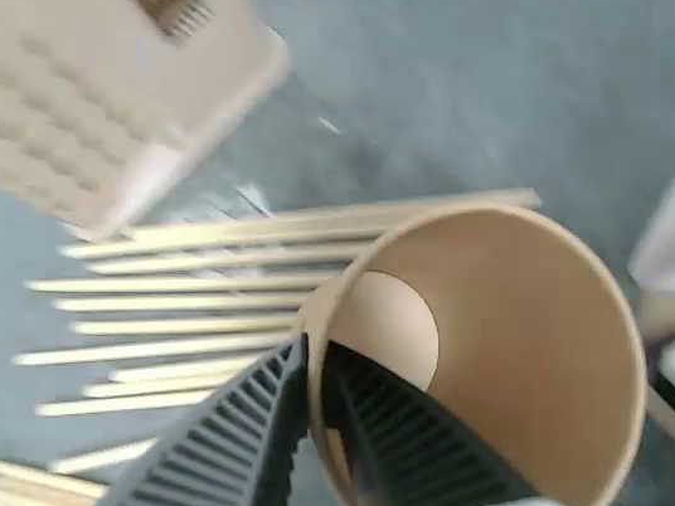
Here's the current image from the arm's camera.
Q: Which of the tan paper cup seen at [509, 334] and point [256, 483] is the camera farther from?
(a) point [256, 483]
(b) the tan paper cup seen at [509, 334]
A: b
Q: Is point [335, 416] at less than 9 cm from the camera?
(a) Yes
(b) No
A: b
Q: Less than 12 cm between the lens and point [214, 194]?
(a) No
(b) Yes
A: a
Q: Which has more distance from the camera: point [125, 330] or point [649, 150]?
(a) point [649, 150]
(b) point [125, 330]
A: b
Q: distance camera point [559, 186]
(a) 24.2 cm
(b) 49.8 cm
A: a
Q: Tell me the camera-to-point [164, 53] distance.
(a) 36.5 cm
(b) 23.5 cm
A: b
